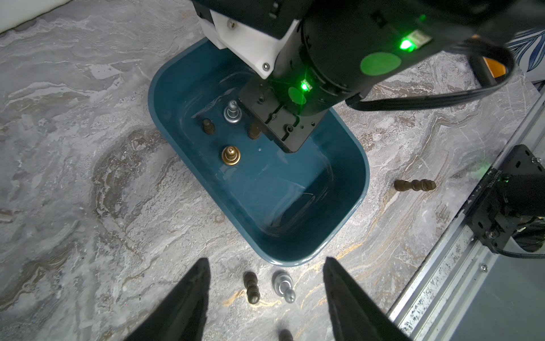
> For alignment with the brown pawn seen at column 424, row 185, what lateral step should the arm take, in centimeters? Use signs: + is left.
-20.9
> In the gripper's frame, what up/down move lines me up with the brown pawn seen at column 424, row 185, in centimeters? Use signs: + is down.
5.4
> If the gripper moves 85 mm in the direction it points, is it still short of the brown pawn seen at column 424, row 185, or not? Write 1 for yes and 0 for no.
1
